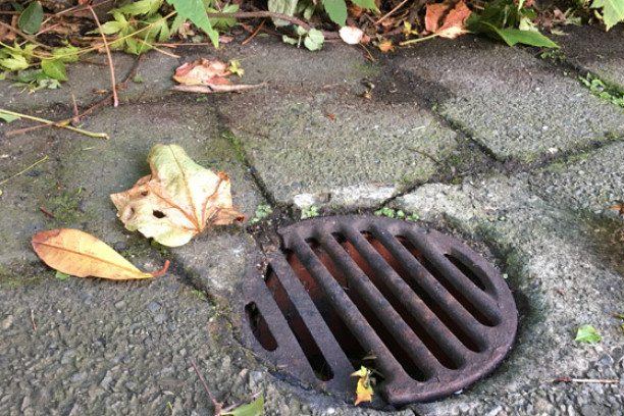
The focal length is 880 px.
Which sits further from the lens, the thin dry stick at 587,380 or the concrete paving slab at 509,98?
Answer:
the concrete paving slab
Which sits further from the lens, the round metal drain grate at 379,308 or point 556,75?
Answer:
point 556,75
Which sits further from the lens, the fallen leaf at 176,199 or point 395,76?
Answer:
point 395,76
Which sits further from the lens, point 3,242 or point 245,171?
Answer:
point 245,171
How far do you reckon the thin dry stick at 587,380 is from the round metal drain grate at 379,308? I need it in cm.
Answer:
12.2 cm
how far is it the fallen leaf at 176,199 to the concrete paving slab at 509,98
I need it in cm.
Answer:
29.1 cm
